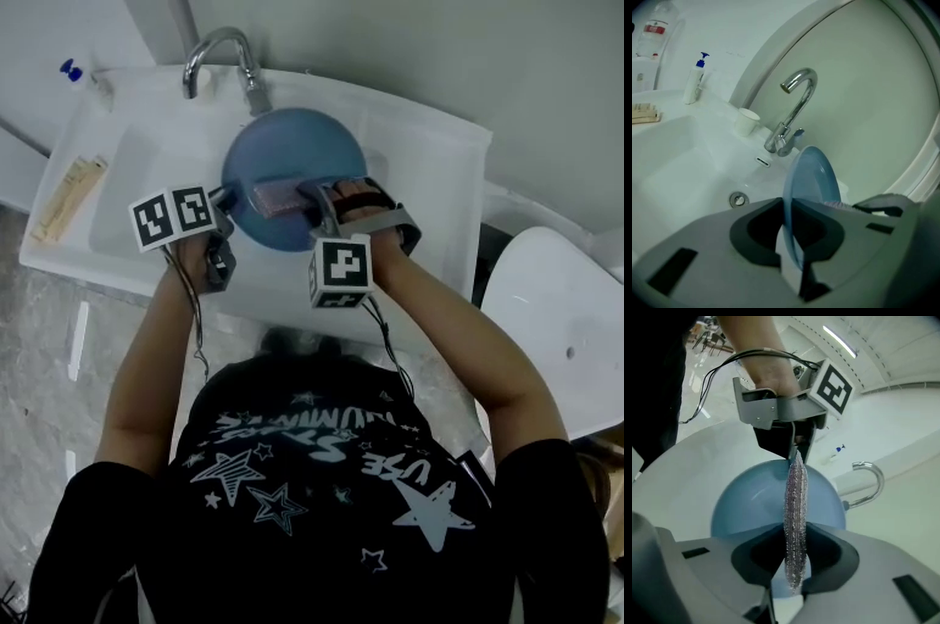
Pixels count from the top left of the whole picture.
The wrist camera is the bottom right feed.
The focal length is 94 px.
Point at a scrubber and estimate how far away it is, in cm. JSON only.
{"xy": [795, 521], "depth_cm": 8.5}
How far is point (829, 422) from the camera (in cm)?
123.2
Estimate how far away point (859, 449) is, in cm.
57.5
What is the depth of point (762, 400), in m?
0.089
